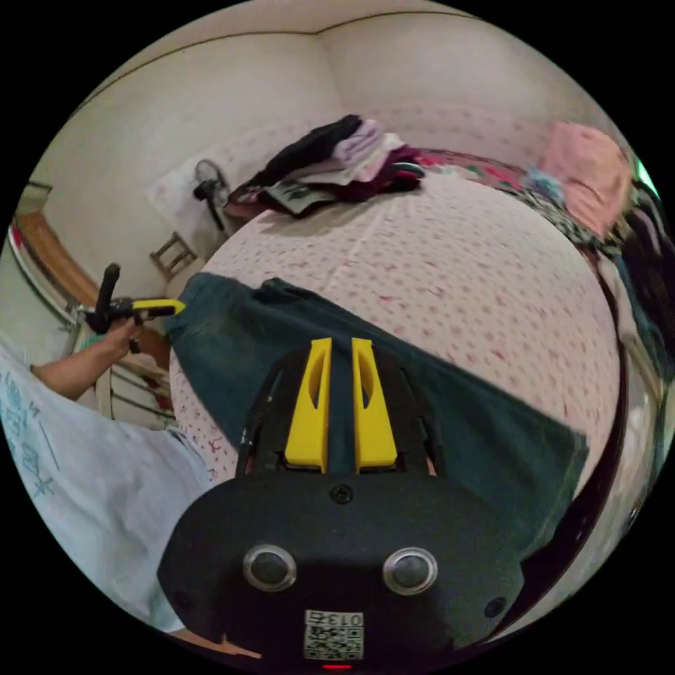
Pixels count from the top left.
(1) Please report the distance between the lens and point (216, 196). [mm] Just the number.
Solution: 1094
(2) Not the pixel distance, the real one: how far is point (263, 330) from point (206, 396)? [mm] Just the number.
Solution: 167
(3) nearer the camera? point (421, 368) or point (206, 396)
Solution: point (421, 368)
